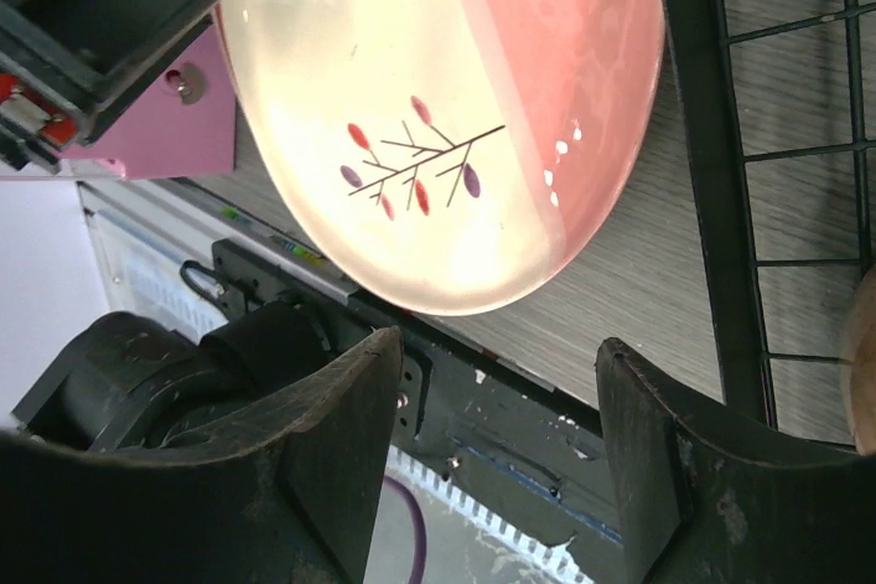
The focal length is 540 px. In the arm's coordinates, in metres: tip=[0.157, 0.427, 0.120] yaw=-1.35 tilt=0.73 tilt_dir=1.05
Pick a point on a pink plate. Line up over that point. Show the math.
Pink plate: pixel (447, 103)
Going straight down, the gripper lands at: (633, 248)
Gap right in the image ≈ -0.055 m
Gap up in the image ≈ 0.060 m
Image right, in the arm's axes = (cos(yaw), sin(yaw)) = (cos(-1.35), sin(-1.35)) = (0.219, -0.976)
Image up, in the arm's axes = (-sin(yaw), cos(yaw)) = (0.976, 0.219)
Move = gap right × image right + gap up × image up = -0.055 × (0.219, -0.976) + 0.060 × (0.976, 0.219) = (0.047, 0.067) m
Goal = tip + move = (0.157, 0.427) + (0.047, 0.067) = (0.204, 0.494) m
Length of the move = √(0.047² + 0.067²) = 0.082 m
Lined up to begin with (within 0.02 m)? 0.082 ≥ 0.02, so no
